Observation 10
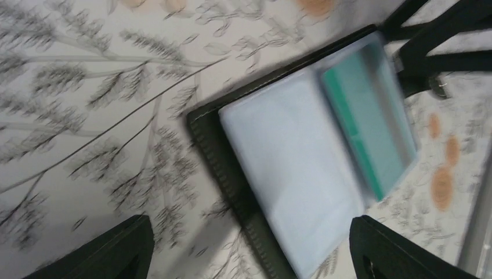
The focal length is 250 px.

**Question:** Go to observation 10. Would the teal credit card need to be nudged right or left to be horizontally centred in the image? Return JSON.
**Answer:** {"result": "left"}

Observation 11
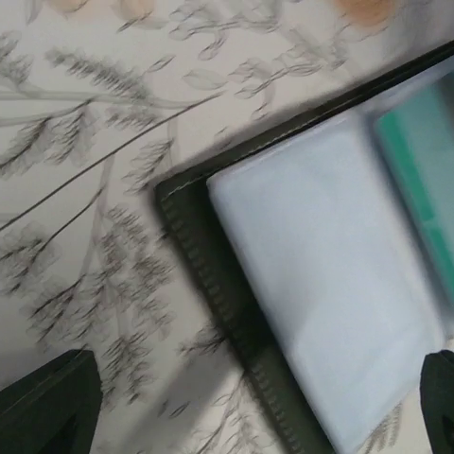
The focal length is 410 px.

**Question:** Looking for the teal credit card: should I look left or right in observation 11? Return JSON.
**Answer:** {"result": "right"}

